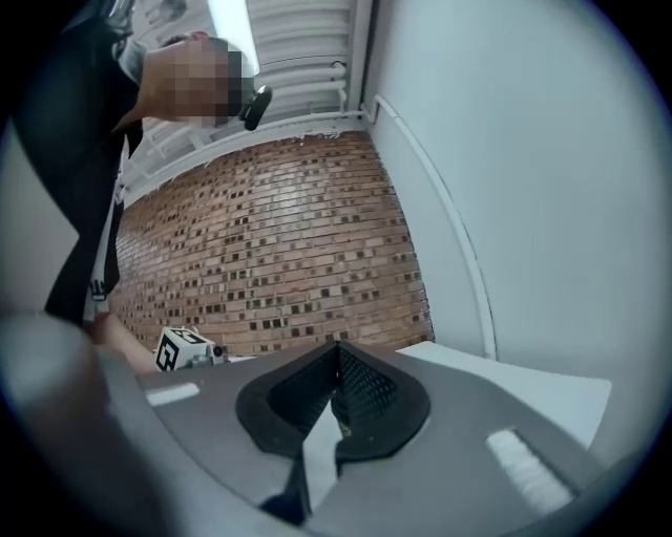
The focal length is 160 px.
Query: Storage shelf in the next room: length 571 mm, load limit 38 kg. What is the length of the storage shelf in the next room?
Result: The storage shelf in the next room is 571 mm long.
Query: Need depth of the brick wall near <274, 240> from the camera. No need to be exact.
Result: 0.90 meters.
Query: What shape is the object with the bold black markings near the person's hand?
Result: Roughly a cube
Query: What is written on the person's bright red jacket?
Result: The jacket is dark, not red
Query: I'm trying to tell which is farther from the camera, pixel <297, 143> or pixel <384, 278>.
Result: Pixel <297, 143>.
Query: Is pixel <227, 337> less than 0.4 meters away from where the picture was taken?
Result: Nope.
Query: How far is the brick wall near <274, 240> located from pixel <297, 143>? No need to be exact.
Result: 0.89 meters.
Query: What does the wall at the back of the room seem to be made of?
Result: Bricks
